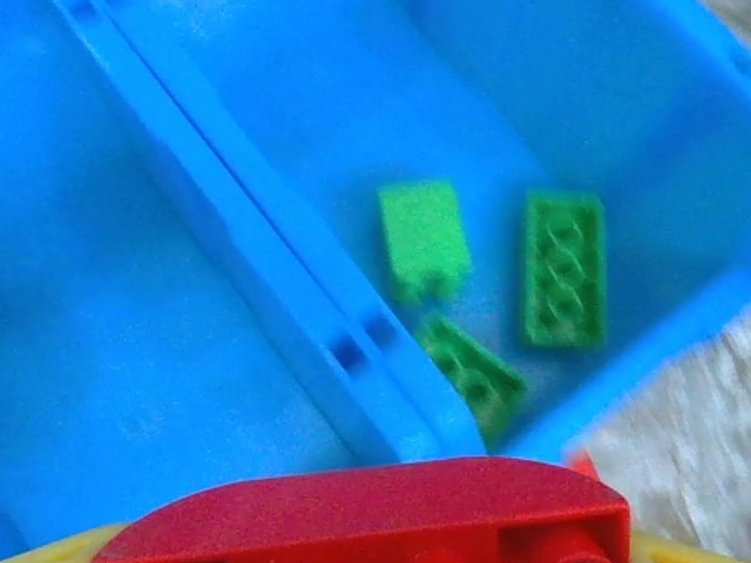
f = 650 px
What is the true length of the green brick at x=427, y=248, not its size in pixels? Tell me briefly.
The overall length of the green brick at x=427, y=248 works out to 4.8 cm.
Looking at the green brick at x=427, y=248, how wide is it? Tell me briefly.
Side to side, the width of the green brick at x=427, y=248 is about 3.2 cm.
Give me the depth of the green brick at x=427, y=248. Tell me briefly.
Along the camera's viewing axis, the green brick at x=427, y=248 is 26.2 cm out.
